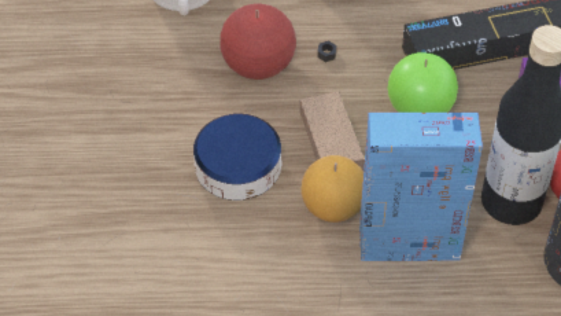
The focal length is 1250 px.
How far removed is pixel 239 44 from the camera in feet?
4.099

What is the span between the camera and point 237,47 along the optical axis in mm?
1251

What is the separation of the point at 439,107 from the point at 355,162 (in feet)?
0.327

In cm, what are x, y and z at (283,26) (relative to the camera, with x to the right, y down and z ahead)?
(0.3, -13.2, 125.8)

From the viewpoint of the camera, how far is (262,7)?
49.83 inches

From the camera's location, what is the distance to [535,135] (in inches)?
42.50

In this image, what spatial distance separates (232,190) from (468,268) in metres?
0.233

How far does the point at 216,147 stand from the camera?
1.204m

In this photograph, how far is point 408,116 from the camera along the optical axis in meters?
1.045

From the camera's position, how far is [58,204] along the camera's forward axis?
1.209 metres

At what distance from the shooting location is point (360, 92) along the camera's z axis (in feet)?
4.230

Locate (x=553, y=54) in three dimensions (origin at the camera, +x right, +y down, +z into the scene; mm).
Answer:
(223, -84, 1016)
